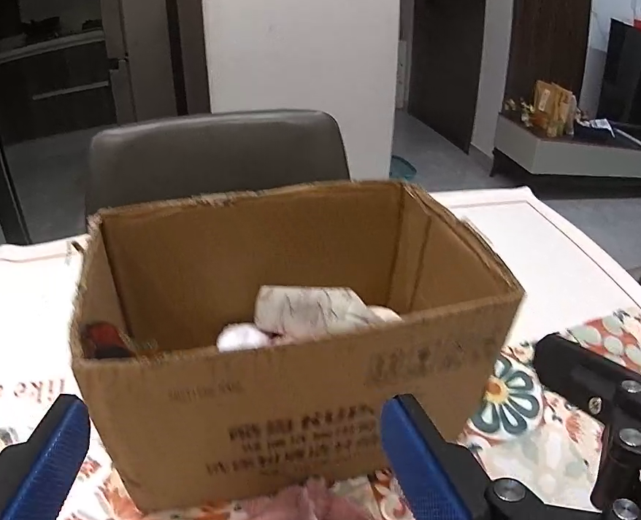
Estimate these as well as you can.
Operator: Estimate the distance from the camera to the grey printed cloth at (305,308). Give it in mm.
Robot: 282 mm
Operator: what is distance of the brown cardboard box at (313,406) to the camera
Give it in mm.
Robot: 214 mm
Operator: Work out how far the spot at (359,459) is from the camera's viewpoint. Give it in mm.
Robot: 265 mm
Operator: Camera distance of the spot at (419,443)? Give it in mm.
Robot: 93 mm
Operator: I need to know: is the spot at (441,48) over 6400 mm from the camera?
Robot: no
Operator: Work out which of the spot at (290,91) and the spot at (439,218) is closer to the camera.
Robot: the spot at (439,218)
Operator: the depth at the spot at (273,431)? Give it in mm.
Robot: 218 mm
